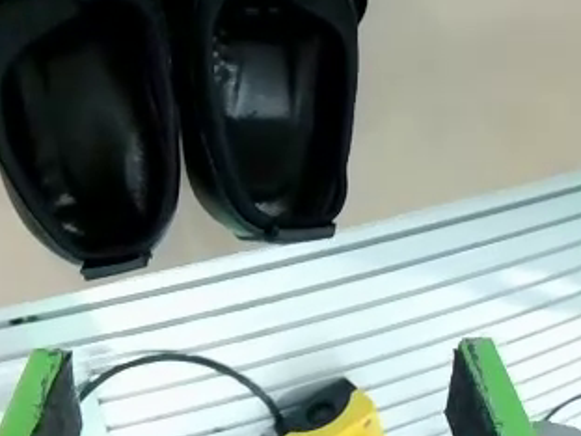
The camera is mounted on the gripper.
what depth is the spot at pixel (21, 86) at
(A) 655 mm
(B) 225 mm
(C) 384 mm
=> B
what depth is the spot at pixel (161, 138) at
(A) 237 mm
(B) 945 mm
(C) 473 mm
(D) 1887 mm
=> A
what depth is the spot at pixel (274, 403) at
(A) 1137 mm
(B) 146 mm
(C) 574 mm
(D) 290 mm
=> C
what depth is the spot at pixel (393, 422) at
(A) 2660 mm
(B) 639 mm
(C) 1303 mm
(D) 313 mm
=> B
